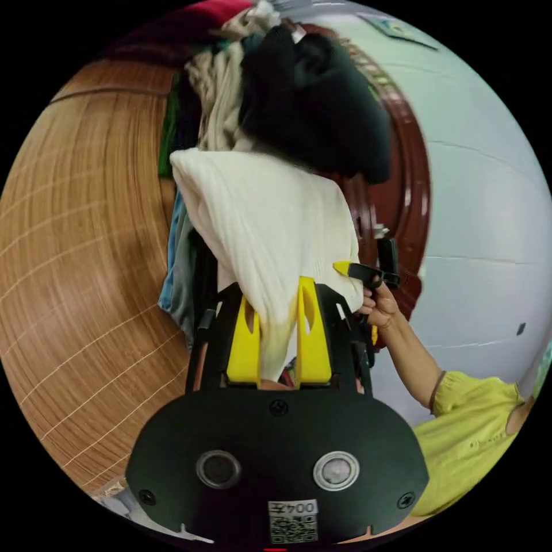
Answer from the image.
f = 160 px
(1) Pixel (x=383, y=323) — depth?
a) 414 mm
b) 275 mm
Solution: b) 275 mm
